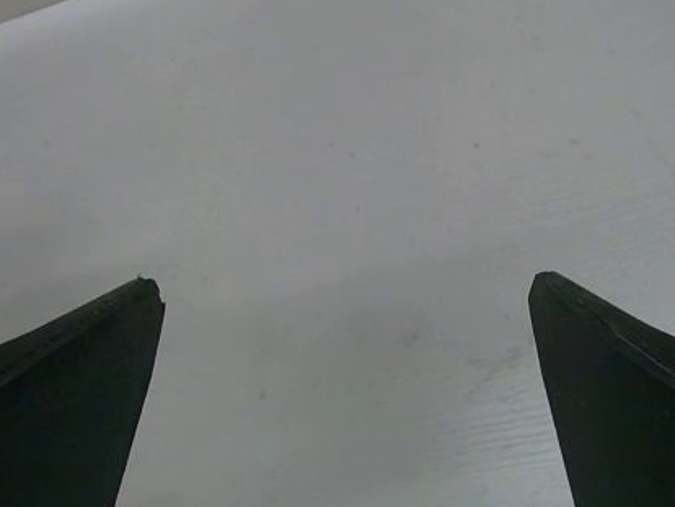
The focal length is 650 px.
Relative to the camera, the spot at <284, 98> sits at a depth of 48.5 cm.
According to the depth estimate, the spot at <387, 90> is 45.7 cm from the camera.
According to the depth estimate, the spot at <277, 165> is 45.5 cm from the camera.
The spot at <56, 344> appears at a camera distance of 10.5 cm.
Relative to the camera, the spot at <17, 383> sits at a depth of 9.3 cm.
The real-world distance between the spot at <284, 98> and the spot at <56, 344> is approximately 40.2 cm.
